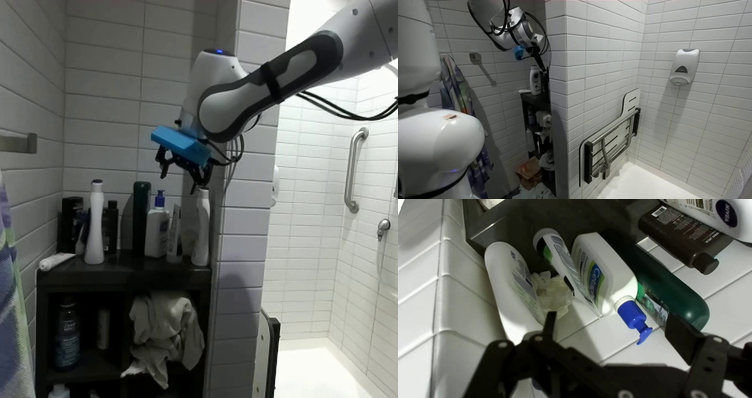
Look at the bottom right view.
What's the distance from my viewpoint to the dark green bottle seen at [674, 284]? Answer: About 26.9 cm from the camera.
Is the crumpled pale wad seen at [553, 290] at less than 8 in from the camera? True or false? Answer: False.
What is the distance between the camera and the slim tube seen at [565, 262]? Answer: 27.0 cm, roughly.
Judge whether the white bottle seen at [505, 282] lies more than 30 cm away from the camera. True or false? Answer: False.
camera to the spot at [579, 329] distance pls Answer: Roughly 38.4 cm.
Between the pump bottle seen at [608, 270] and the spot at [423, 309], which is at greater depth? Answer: I think the pump bottle seen at [608, 270].
